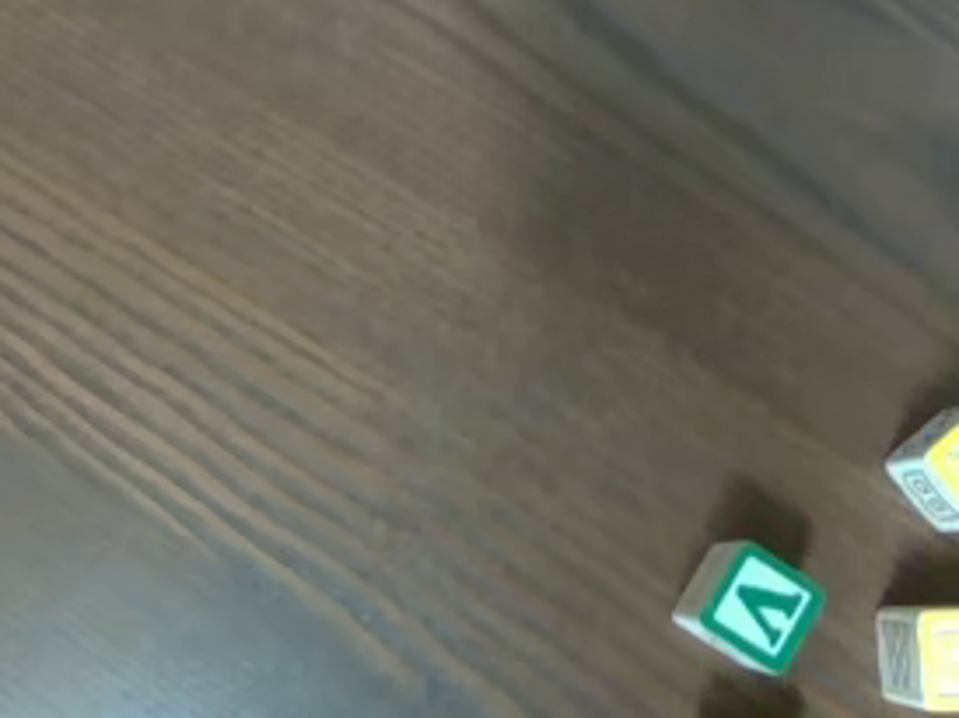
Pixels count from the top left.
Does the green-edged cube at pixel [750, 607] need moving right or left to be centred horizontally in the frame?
Left
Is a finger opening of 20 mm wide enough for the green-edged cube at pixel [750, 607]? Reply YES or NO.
NO
